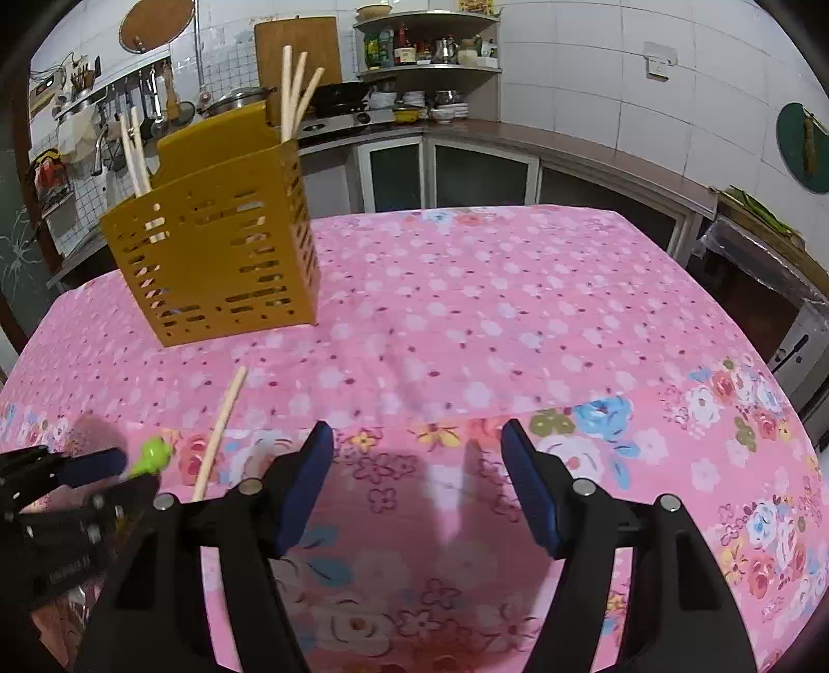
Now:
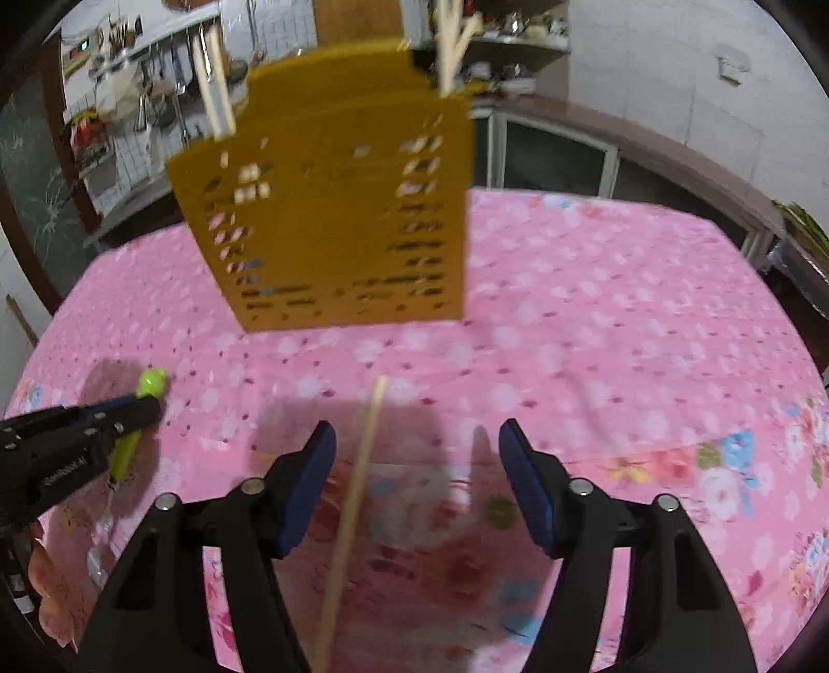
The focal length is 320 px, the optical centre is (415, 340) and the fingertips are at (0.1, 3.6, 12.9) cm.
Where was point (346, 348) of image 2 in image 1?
[226, 350]
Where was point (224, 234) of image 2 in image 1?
[142, 270]
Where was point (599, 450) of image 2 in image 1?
[409, 417]
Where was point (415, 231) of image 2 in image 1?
[260, 255]
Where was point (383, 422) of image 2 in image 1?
[239, 400]
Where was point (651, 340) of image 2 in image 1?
[493, 321]
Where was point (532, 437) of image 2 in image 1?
[346, 407]
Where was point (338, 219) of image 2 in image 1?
[209, 253]
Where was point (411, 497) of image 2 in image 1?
[249, 452]
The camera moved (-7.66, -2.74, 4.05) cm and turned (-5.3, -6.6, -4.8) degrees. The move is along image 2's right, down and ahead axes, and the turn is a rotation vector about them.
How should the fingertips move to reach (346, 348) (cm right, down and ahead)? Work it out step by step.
In image 1: (226, 350)
Lens distortion: too large to triangulate
Depth ~ 18.3 cm
Right of the camera = (x - centre x) * depth / focal length = (346 - 415) * 18.3 / 320 = -3.9 cm
Down from the camera = (y - centre y) * depth / focal length = (348 - 340) * 18.3 / 320 = 0.5 cm
Offset = (right, down, depth) - fingertips = (-3.9, 0.5, 18.3) - (0.1, 3.6, 12.9) = (-4.0, -3.1, 5.4) cm
Would closing now pinch that exact spot? no
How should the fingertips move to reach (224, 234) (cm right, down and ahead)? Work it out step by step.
In image 1: (142, 270)
Lens distortion: too large to triangulate
Depth ~ 14.5 cm
Right of the camera ~ -10.4 cm
Down from the camera ~ -5.8 cm
Offset = (right, down, depth) - fingertips = (-10.4, -5.8, 14.5) - (0.1, 3.6, 12.9) = (-10.5, -9.4, 1.6) cm
Would closing now pinch that exact spot? no
